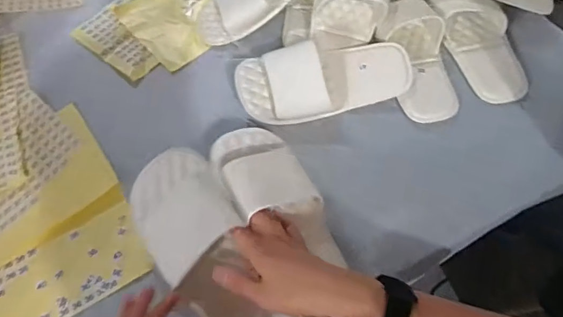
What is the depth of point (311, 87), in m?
0.530
